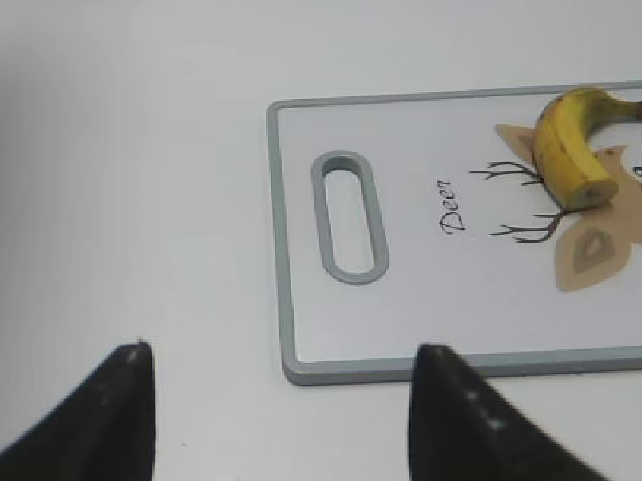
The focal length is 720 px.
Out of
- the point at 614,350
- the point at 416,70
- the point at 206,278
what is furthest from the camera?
the point at 416,70

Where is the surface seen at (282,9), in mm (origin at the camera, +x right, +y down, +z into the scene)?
(-33, -202, 619)

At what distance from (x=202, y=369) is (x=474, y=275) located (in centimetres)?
16.6

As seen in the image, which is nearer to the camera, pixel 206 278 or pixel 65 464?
pixel 65 464

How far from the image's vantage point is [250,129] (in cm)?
51.7

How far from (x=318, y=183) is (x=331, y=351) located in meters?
0.128

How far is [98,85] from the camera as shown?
55.0cm

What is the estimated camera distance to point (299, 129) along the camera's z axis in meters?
0.510

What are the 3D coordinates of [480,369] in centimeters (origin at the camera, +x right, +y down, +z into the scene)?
(8.4, 6.8, 39.4)

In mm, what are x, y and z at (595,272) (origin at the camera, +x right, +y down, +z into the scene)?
(158, 18, 432)

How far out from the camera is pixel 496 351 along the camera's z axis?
39.9 cm

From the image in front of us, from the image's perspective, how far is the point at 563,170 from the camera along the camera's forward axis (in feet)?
1.476

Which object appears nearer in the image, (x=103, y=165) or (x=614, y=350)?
(x=614, y=350)

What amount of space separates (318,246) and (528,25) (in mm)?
295

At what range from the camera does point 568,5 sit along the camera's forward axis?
620mm

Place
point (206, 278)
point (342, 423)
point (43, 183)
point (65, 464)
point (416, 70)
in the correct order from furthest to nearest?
point (416, 70)
point (43, 183)
point (206, 278)
point (342, 423)
point (65, 464)

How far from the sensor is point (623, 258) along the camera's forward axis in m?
0.440

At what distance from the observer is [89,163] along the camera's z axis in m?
0.494

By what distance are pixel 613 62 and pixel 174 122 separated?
1.112 feet

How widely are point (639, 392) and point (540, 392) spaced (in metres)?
0.050

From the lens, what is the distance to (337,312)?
411 millimetres

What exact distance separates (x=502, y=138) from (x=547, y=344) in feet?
0.535
